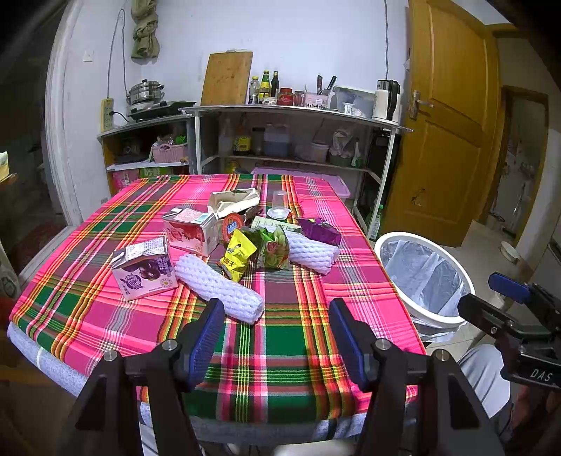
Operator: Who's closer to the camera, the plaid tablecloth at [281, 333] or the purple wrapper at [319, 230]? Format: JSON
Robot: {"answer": "plaid tablecloth"}
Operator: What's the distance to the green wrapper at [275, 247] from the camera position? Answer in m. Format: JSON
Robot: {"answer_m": 0.240}
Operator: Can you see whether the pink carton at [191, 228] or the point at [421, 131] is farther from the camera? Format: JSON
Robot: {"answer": "point at [421, 131]"}
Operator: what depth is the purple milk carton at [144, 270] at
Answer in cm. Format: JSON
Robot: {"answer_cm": 20.2}
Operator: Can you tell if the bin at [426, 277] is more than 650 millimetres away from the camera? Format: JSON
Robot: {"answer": false}
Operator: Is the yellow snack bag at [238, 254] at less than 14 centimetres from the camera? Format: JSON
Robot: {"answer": false}
